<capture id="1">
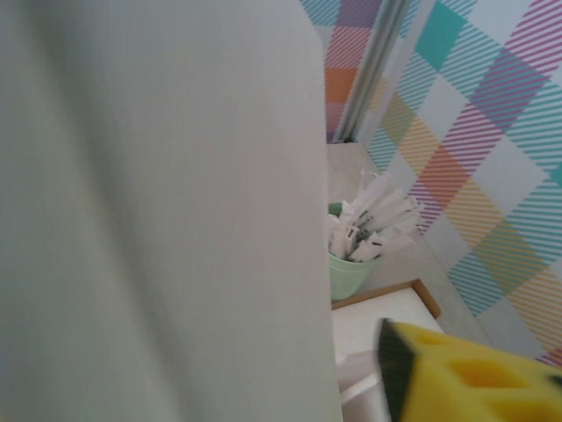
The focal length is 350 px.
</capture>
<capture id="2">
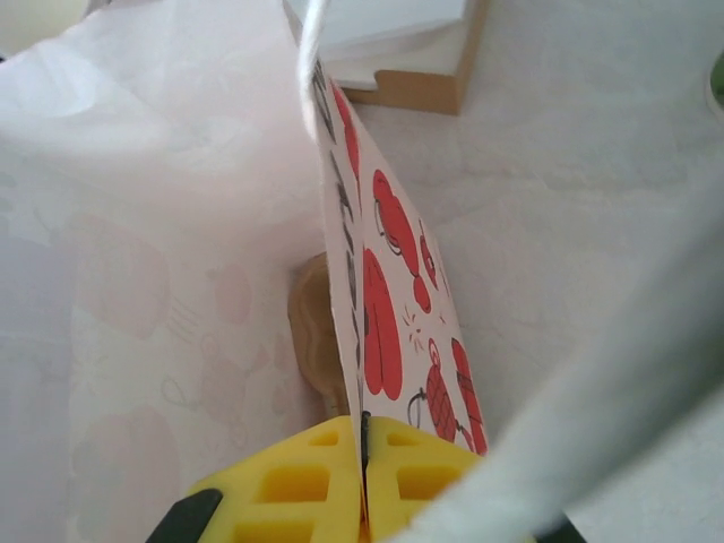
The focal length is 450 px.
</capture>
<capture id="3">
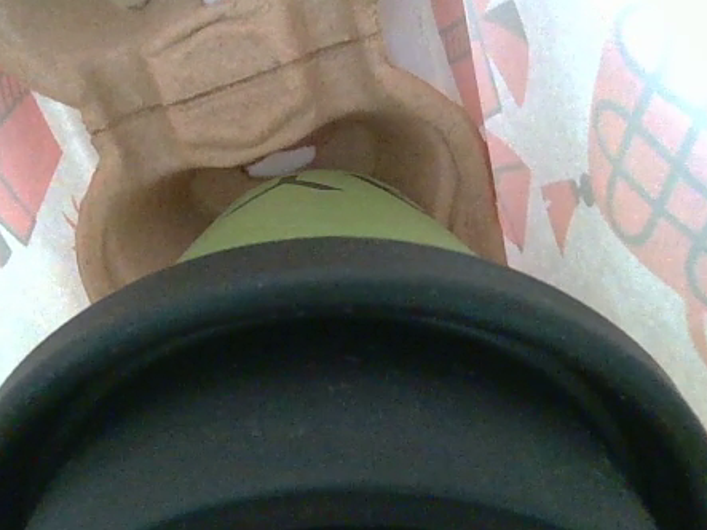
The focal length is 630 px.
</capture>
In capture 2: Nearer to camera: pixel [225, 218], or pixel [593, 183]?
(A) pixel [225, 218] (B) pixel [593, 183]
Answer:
(A)
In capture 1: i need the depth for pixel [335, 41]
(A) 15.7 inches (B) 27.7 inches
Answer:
(B)
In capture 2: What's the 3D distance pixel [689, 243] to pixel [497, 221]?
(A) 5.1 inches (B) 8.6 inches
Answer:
(A)
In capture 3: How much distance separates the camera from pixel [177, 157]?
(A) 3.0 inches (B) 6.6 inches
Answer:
(B)
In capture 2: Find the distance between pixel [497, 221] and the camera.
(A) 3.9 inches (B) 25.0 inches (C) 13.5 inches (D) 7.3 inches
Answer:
(C)
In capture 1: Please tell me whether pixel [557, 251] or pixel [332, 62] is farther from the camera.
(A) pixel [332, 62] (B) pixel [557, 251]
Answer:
(A)
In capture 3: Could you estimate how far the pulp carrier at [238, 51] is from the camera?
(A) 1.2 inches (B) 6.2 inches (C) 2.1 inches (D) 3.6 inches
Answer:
(B)
